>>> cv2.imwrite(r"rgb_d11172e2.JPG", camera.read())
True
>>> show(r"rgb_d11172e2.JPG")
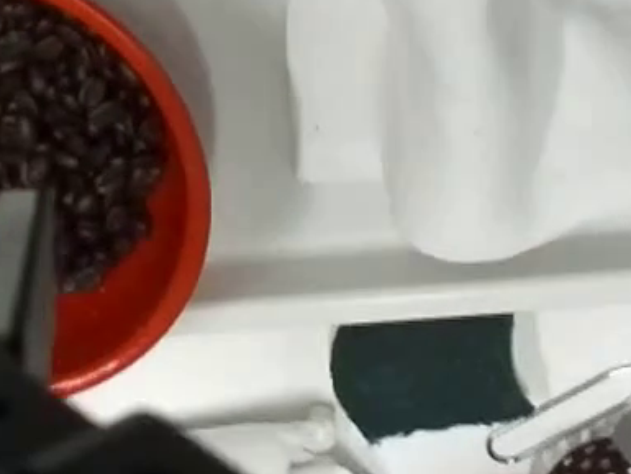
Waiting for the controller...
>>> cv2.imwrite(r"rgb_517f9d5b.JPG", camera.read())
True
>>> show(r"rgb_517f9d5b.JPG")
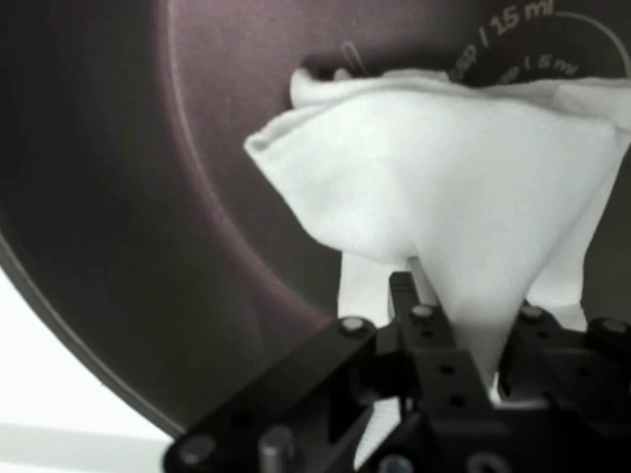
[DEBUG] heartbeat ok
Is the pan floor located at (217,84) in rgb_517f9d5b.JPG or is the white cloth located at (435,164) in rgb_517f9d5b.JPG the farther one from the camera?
I'd go with the pan floor.

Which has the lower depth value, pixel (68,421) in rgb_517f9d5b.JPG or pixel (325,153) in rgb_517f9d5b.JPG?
Pixel (325,153) in rgb_517f9d5b.JPG is closer to the camera.

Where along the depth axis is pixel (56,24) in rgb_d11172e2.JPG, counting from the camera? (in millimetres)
Roughly 384 mm from the viewpoint.

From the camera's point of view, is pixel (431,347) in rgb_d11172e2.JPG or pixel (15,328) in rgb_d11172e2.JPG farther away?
The farther one is pixel (431,347) in rgb_d11172e2.JPG.

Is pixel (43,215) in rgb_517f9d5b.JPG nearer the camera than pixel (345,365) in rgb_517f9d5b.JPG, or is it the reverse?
That's pixel (345,365) in rgb_517f9d5b.JPG.

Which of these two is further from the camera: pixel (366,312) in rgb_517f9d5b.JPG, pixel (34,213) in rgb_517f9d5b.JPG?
I'd go with pixel (366,312) in rgb_517f9d5b.JPG.

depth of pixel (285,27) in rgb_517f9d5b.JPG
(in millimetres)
I'd say 159 mm.

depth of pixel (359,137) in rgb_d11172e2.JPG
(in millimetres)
433 mm.

